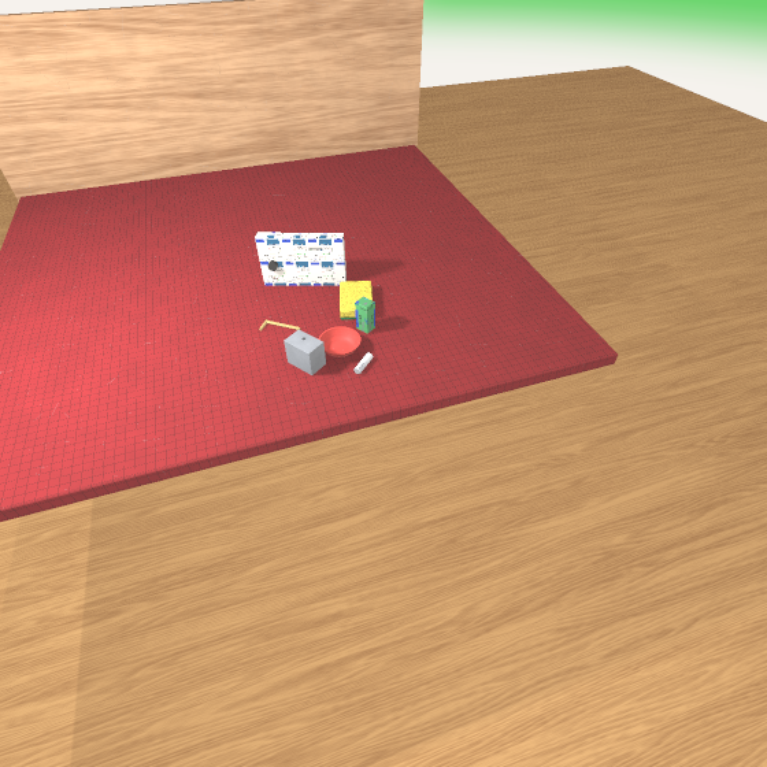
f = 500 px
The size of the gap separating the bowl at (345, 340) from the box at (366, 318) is 3 centimetres.
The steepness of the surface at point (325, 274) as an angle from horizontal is 90°.
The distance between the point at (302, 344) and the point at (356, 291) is 23 centimetres.
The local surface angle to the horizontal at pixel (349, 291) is 0°.
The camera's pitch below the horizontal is 46°.
